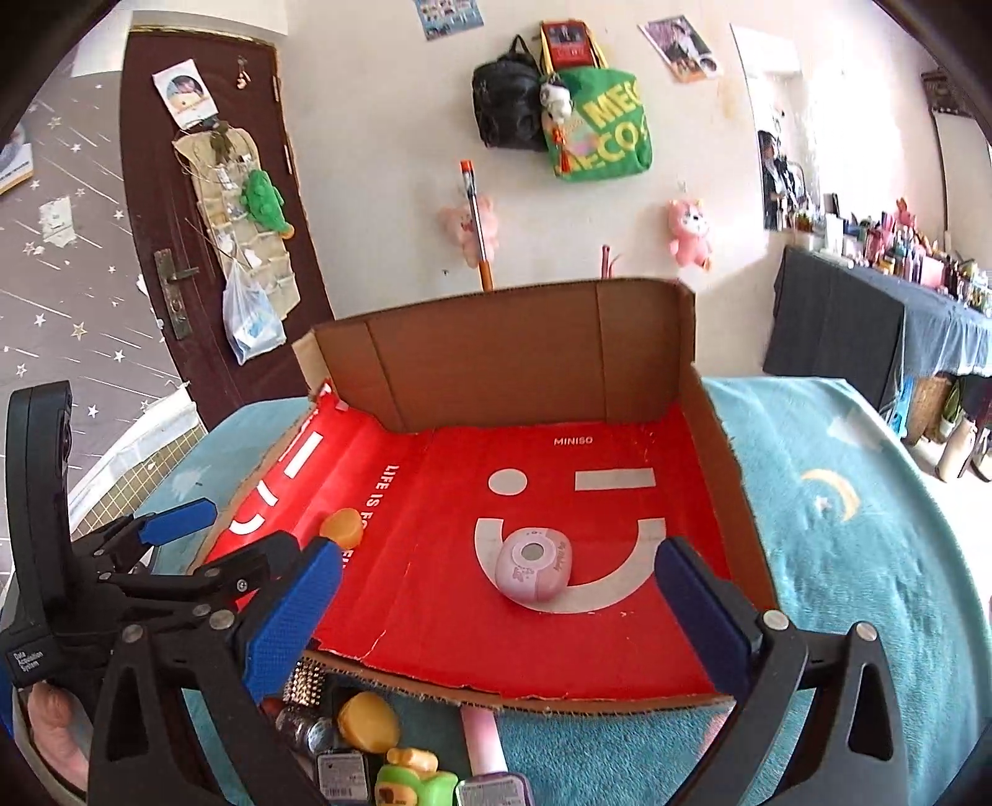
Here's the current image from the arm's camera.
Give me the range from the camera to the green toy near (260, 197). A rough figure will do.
I'd say 852 millimeters.
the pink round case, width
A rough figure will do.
About 46 millimeters across.
